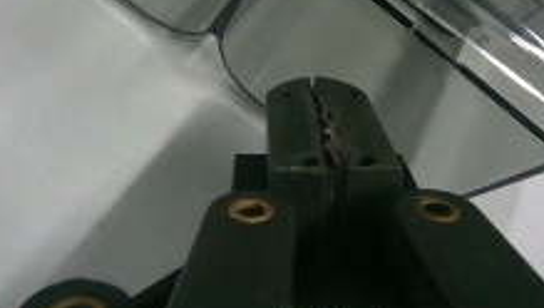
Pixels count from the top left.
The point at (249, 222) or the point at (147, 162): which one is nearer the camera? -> the point at (249, 222)
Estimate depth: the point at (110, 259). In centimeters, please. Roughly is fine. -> around 10 centimeters
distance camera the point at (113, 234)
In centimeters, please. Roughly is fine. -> around 10 centimeters
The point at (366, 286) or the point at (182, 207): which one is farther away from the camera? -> the point at (182, 207)
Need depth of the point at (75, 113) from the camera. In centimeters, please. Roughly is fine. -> around 10 centimeters
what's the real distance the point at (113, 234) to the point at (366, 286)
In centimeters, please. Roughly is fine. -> around 5 centimeters
